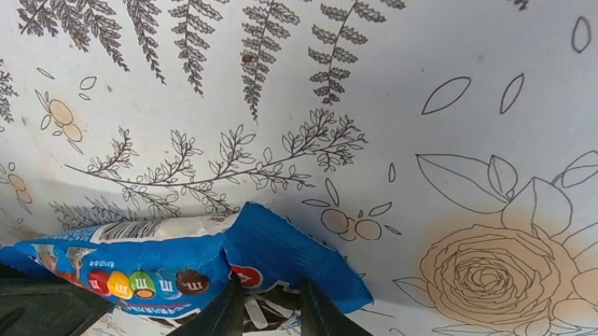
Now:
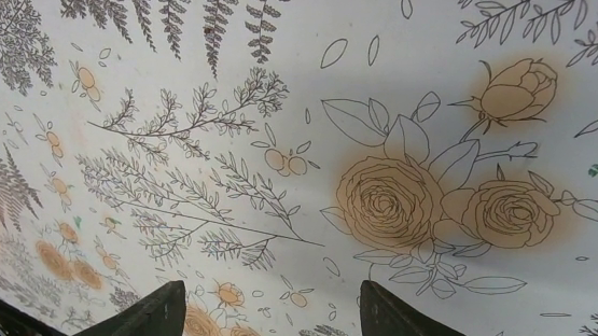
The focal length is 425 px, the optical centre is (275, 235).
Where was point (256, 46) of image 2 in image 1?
[323, 82]
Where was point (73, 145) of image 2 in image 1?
[46, 191]
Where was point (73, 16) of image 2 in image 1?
[39, 33]
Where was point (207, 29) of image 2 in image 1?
[247, 56]
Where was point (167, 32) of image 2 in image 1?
[183, 59]
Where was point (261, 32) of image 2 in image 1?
[332, 64]
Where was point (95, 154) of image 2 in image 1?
[76, 202]
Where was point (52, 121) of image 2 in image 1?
[14, 162]
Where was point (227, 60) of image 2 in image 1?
[276, 98]
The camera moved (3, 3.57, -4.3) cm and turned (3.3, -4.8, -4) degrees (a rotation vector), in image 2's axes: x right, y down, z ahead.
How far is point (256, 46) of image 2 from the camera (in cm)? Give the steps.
Match in image 1: (323, 82)
Lens distortion: small
Corrected for the turn = (323, 82) rotated by (-3.3, 4.8, 4) degrees = (368, 112)
Parallax in x = 368 - 256 = 112 px
Pixels from centre = 368 - 275 = 93 px
Depth = (focal length * move right - pixels from centre * move ahead) / parallax = (425 * 3 - 93 * (-4.3)) / 112 = (1275 - (-399.9)) / 112 = 1674.9 / 112 = 15.0 cm
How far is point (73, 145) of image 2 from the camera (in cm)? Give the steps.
Match in image 1: (46, 191)
Lens distortion: small
Corrected for the turn = (46, 191) rotated by (-3.3, 4.8, 4) degrees = (94, 203)
Parallax in y = 203 - 145 = 58 px
Pixels from centre = 203 - 235 = -32 px
Depth = (focal length * move down - pixels from centre * move ahead) / parallax = (425 * 3.57 - (-32) * (-4.3)) / 58 = (1517.25 - 137.6) / 58 = 1379.65 / 58 = 23.8 cm
